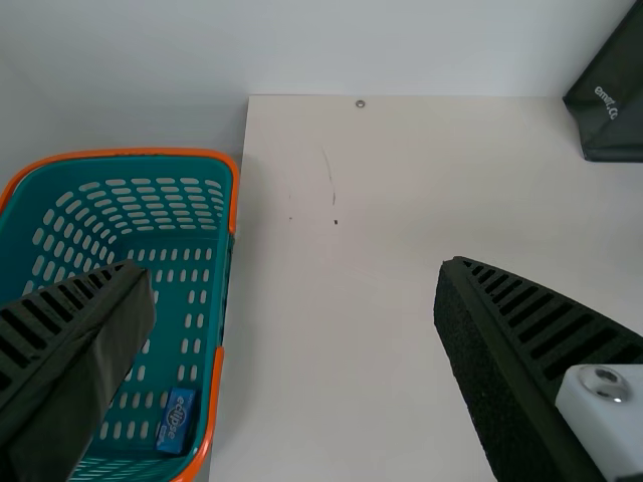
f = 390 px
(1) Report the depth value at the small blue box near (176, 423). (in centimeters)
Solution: Maybe 49.9cm.
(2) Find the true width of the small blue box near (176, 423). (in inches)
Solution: I'd put it at 1.5in.
